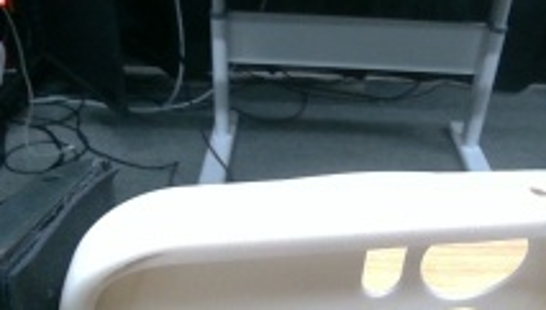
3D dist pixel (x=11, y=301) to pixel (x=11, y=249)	0.6 cm
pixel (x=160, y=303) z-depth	7.7 cm
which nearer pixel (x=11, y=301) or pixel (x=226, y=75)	pixel (x=11, y=301)
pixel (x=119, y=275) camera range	6.9 cm
